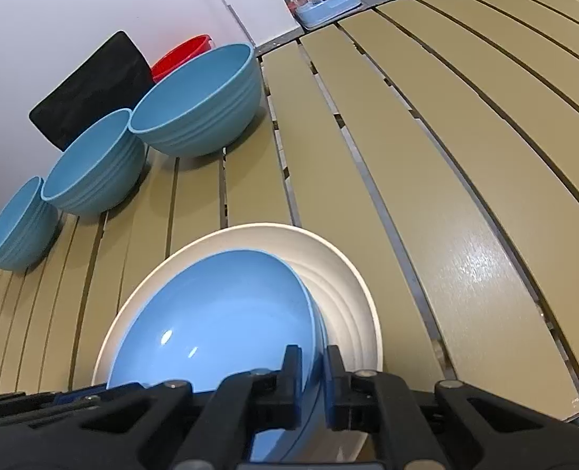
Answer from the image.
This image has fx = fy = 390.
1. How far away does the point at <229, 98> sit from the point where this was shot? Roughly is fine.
The estimated depth of the point at <229, 98> from the camera is 32 cm.
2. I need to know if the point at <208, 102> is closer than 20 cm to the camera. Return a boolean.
False
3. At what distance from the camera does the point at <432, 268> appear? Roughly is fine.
The point at <432, 268> sits 21 cm from the camera.
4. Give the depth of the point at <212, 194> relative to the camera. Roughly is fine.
In camera coordinates, the point at <212, 194> has a depth of 35 cm.
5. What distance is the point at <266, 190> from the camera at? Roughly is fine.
The camera sees the point at <266, 190> at a depth of 32 cm.
